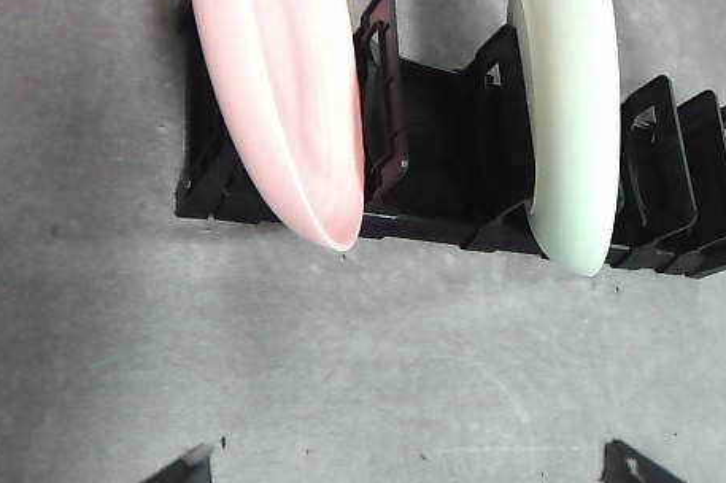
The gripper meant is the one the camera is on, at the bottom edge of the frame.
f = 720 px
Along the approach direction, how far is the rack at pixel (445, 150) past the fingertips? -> Still 0.345 m.
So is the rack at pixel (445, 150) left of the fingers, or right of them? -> For the rack at pixel (445, 150), it's right.
